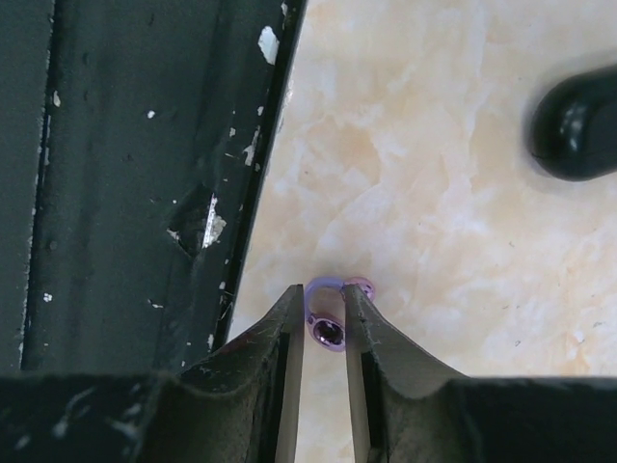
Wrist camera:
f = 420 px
Range to the surface at 402,204? A rough figure will do. 0.16 m
Range to the surface at 90,190? A rough figure will do. 0.14 m
Range to the surface at 282,123? A rough figure will do. 0.14 m
Range to the surface at 393,49? A rough figure will do. 0.14 m
